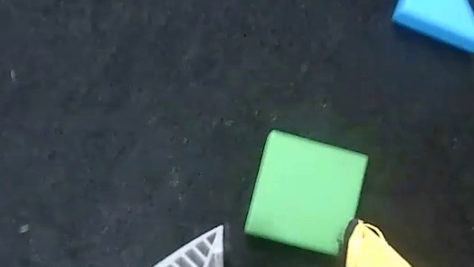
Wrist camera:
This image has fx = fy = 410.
The green square remains still. In the picture, must the blue triangle travel down or up to get to it?
Down.

The green square is the destination. Which way should the blue triangle be pushed: left or right?
Left.

Is the green square narrow enough for fingers limited to a 1.5 centimeters opening?
No.

